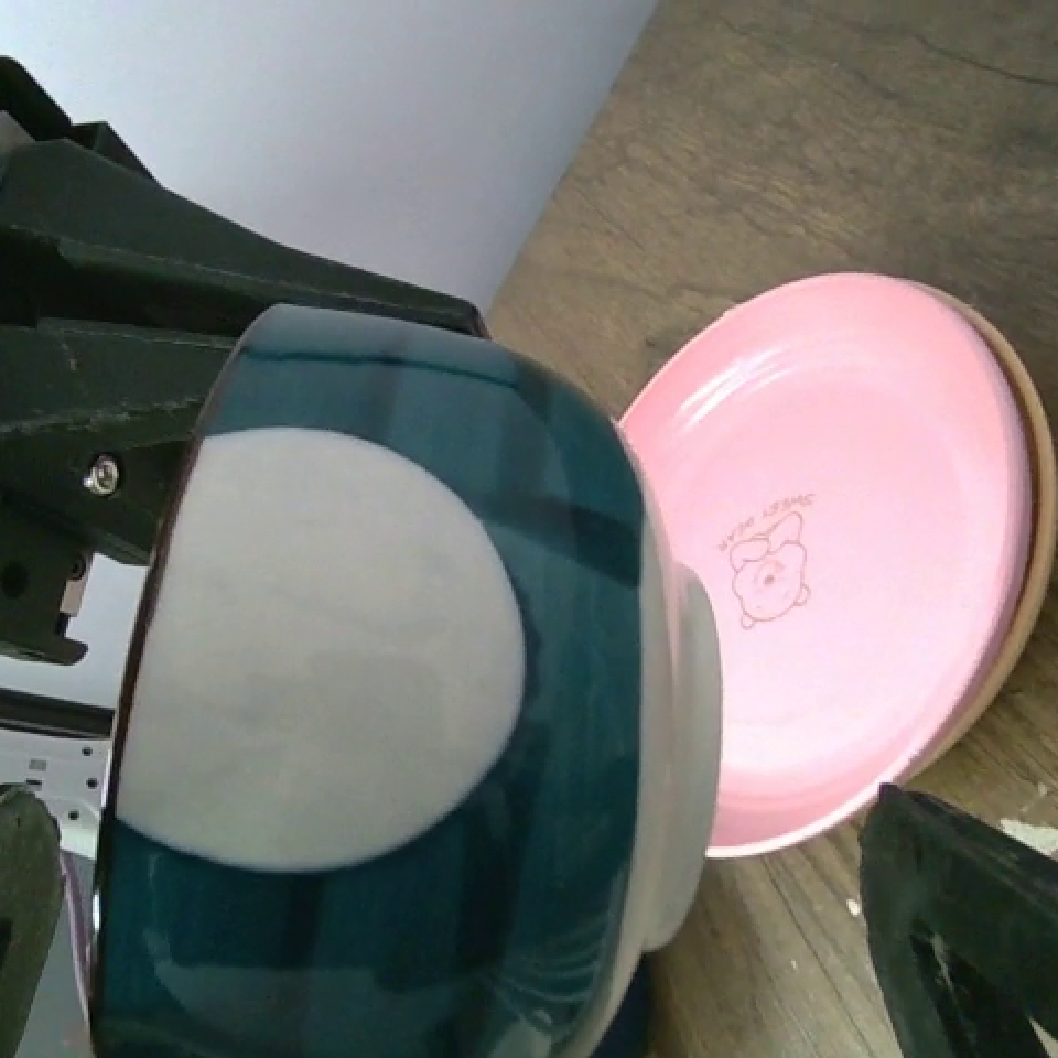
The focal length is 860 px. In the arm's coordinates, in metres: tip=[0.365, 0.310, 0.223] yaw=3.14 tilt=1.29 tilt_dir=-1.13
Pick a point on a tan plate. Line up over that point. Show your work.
Tan plate: pixel (1037, 463)
Spot straight below the gripper: right of the picture
Gap right in the picture ≈ 0.020 m (measured in the arm's xy plane; from this camera angle, the point appears left of the landing spot)
Gap up in the picture ≈ 0.118 m
Picture right, in the arm's axes = (cos(yaw), sin(yaw)) = (cos(3.14), sin(3.14)) = (-1.000, 0.002)
Picture up, in the arm's axes = (-sin(yaw), cos(yaw)) = (-0.002, -1.000)
Move = gap right * picture right + gap up * picture up = 0.020 * (-1.000, 0.002) + 0.118 * (-0.002, -1.000) = (-0.020, -0.118) m
Goal = tip + move = (0.365, 0.310) + (-0.020, -0.118) = (0.345, 0.192) m
Distance to move = sqrt((-0.020)^2 + (-0.118)^2) = 0.120 m
Lined up before the move (within 0.02 m)? 0.120 >= 0.02, so no
